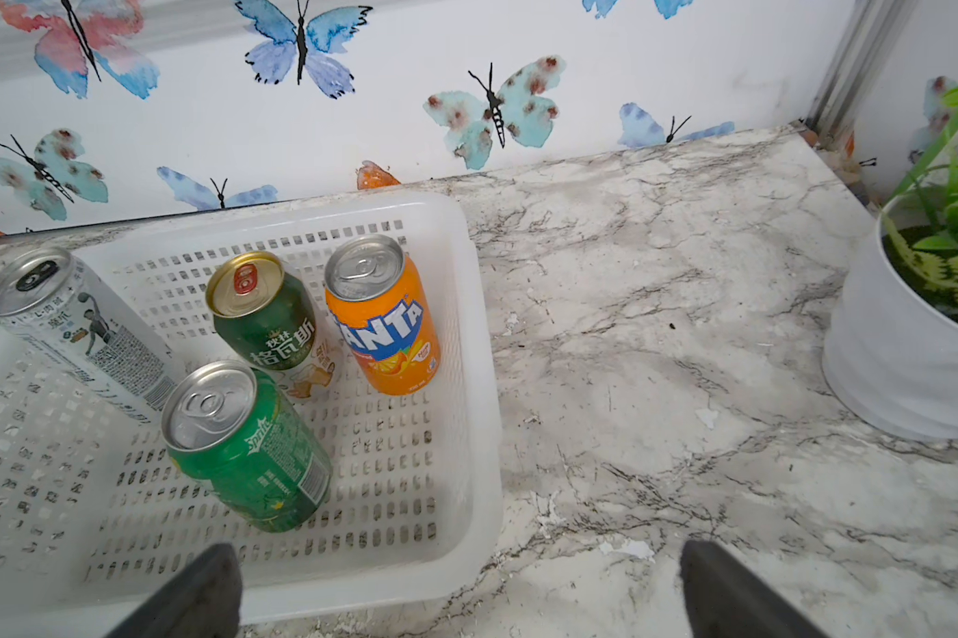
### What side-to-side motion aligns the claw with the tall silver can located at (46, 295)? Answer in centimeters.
left 24.5 cm

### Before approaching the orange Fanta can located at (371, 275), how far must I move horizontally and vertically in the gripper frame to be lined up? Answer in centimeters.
left 5.2 cm, then down 2.3 cm

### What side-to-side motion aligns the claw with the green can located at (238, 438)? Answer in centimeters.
left 11.3 cm

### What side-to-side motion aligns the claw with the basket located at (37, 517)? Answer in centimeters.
left 27.5 cm

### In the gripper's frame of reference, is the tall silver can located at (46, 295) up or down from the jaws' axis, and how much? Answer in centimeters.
down 2.7 cm

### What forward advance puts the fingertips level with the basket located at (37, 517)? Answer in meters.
0.150 m

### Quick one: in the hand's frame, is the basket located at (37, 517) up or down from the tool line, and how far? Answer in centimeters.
down 16.1 cm

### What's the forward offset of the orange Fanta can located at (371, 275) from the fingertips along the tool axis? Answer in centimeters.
20.8 cm

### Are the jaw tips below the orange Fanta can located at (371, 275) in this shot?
yes

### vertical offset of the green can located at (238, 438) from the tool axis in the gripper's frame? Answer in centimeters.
down 7.6 cm

